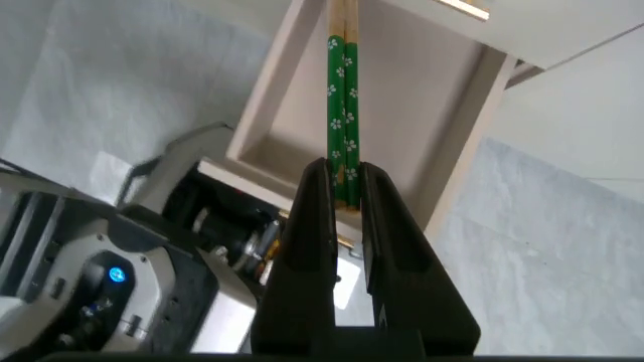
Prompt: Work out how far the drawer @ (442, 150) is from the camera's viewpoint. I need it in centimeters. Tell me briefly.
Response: Looks like 61.7 cm.

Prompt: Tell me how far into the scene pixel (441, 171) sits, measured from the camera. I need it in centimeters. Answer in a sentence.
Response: I'd say 56.2 cm.

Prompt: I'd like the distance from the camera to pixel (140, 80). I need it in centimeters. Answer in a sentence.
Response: The depth is 103.8 cm.

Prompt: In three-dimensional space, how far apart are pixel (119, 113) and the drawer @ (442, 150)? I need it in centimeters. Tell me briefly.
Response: 99.6 cm

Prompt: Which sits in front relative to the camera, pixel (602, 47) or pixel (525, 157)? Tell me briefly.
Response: pixel (602, 47)

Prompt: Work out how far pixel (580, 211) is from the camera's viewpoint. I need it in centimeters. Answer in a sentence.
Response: Pixel (580, 211) sits about 100.8 cm away.

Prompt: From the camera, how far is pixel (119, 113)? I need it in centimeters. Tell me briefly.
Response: About 105.7 cm.

